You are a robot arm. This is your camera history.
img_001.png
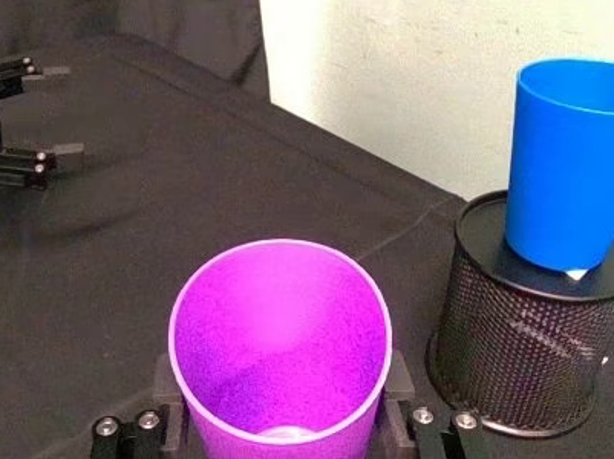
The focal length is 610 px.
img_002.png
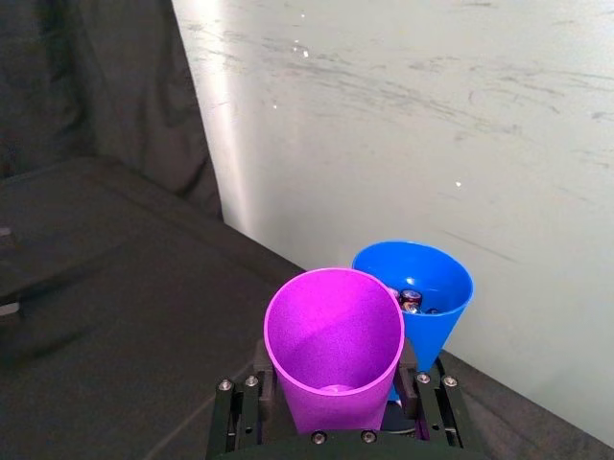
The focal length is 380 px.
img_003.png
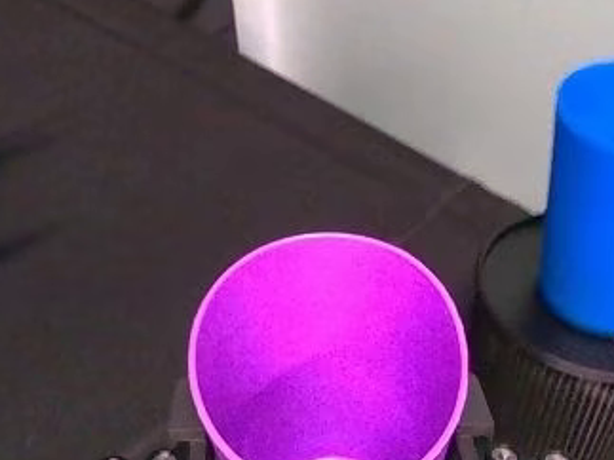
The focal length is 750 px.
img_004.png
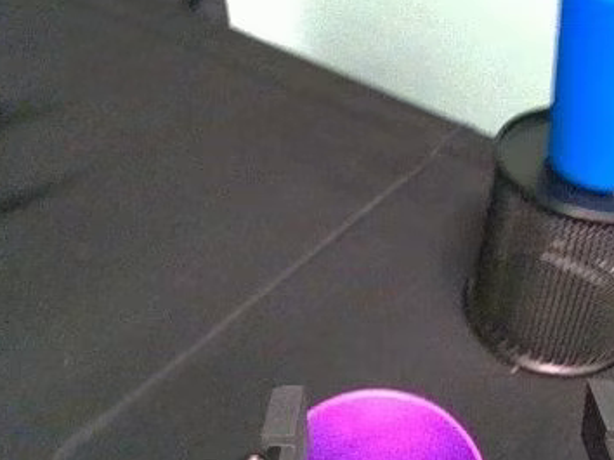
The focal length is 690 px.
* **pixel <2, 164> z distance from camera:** 454 millimeters.
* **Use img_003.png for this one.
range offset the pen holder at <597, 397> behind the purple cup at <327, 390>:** 85 millimeters.
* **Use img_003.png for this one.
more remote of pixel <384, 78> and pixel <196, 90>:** Pixel <384, 78>.
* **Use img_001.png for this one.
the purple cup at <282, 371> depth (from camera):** 187 millimeters.
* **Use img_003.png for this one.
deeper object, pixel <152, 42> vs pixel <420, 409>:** Pixel <152, 42>.
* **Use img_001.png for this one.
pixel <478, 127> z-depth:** 811 millimeters.
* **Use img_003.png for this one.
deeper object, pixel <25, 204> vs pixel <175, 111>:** Pixel <175, 111>.
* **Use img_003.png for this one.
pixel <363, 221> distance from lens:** 463 millimeters.
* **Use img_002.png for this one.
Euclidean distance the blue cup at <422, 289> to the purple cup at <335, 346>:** 79 millimeters.
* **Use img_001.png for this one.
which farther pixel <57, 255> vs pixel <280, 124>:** Pixel <280, 124>.
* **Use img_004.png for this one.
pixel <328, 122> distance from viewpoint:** 491 millimeters.
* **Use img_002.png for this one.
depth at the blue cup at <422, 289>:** 231 millimeters.
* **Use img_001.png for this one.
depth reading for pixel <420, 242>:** 461 millimeters.
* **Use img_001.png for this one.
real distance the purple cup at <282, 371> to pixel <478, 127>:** 689 millimeters.
